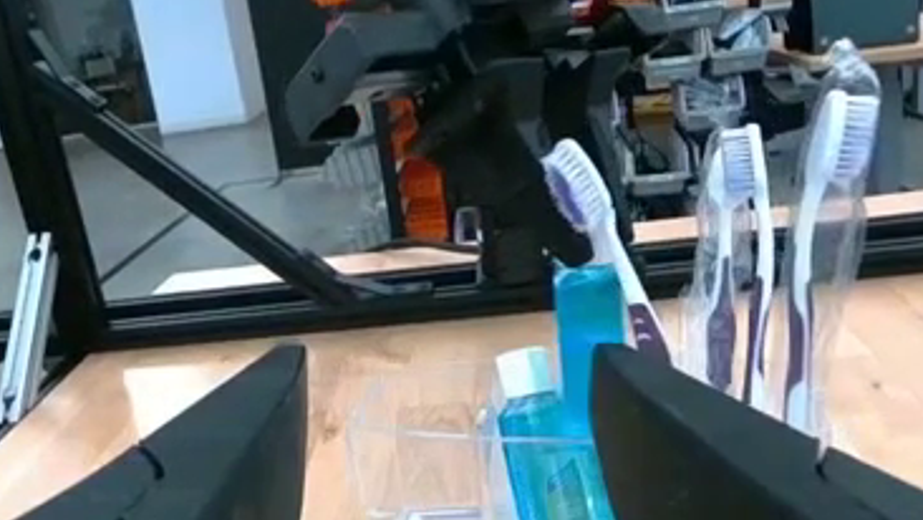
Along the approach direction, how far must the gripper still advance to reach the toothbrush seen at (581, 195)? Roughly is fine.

0.19 metres.

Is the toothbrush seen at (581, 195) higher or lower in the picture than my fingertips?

Higher.

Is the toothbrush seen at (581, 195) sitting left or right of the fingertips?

Right.

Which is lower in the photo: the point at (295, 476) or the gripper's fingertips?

The point at (295, 476).

